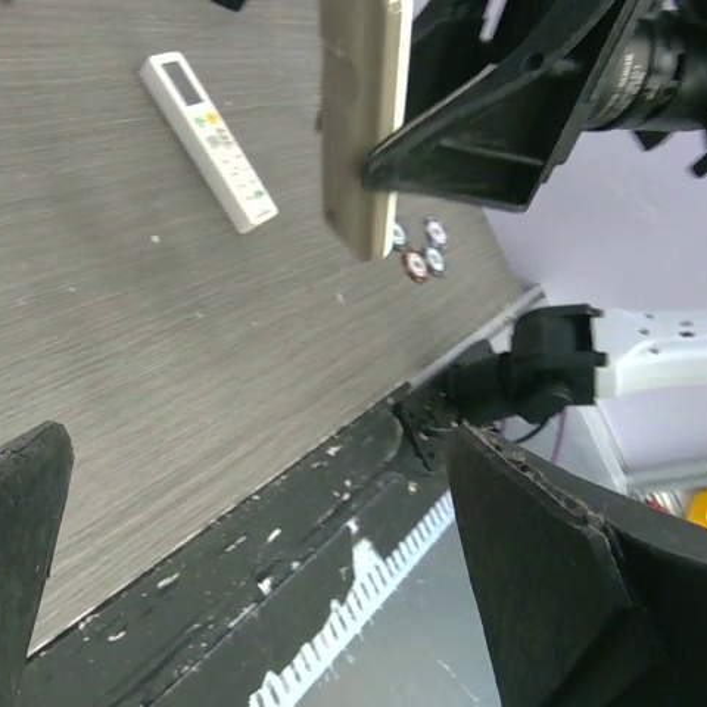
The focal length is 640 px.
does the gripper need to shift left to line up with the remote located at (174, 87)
Yes.

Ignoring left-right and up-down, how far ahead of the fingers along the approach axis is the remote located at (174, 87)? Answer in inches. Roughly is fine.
15 in.

